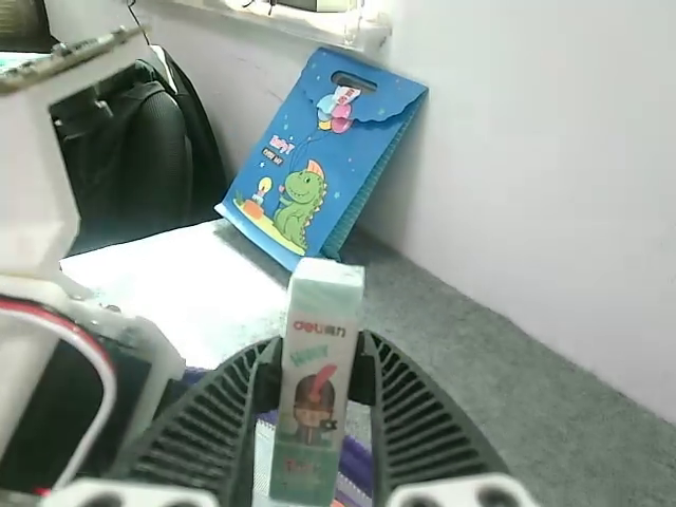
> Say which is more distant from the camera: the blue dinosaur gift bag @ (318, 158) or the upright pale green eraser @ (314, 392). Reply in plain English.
The blue dinosaur gift bag, it's more distant.
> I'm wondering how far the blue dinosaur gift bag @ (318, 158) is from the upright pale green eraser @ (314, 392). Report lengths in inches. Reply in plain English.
It's about 20.8 inches.
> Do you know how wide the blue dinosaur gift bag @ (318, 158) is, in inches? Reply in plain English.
Roughly 10.7 inches.
